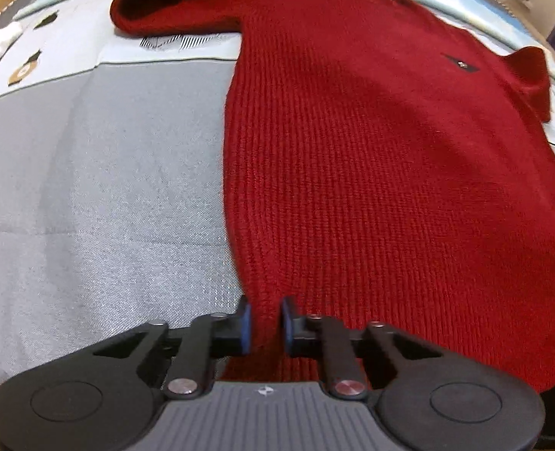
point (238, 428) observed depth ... 5 cm
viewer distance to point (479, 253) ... 18 cm
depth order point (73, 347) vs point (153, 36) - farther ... Point (153, 36)
